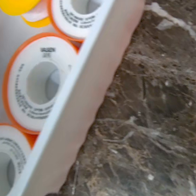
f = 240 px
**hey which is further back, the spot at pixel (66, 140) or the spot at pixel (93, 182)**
The spot at pixel (93, 182)

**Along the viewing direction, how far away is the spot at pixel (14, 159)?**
7.6 inches

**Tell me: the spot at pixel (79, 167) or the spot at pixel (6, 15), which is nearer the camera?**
The spot at pixel (79, 167)

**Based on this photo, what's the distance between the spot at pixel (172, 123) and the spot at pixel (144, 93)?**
1.2 inches

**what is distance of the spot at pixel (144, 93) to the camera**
6.9 inches

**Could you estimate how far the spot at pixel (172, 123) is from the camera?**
6.5 inches

